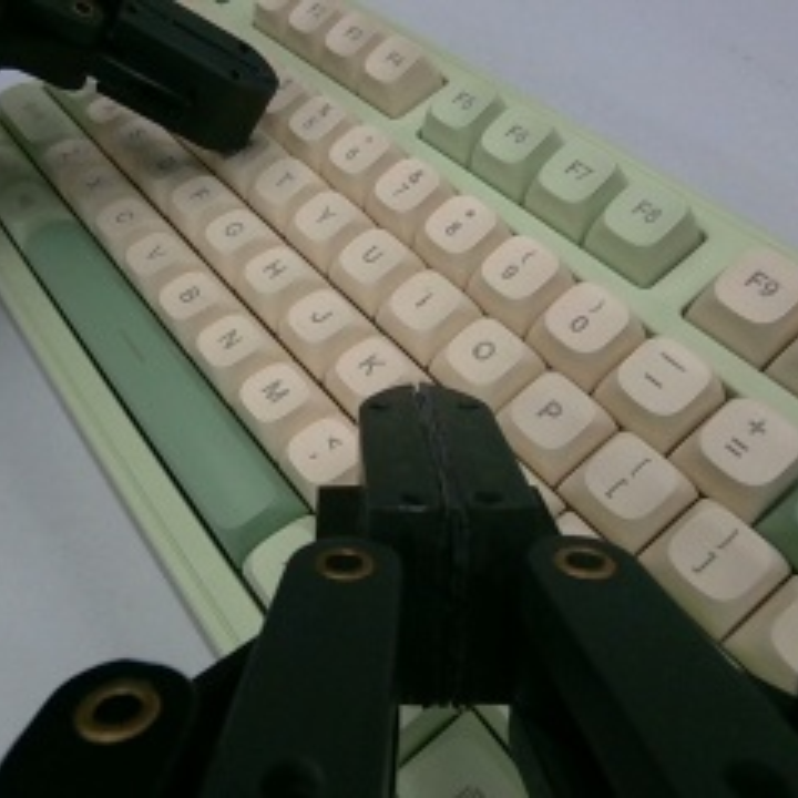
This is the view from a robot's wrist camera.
Going by the photo, to move the keyboard seen at column 779, row 417 to where the space bar seen at column 231, row 480 is, would you go right or left?
a. left
b. right
Answer:
a
Hey, can you tell me if the space bar seen at column 231, row 480 is wider than 31 millimeters?
a. No
b. Yes
Answer:
a
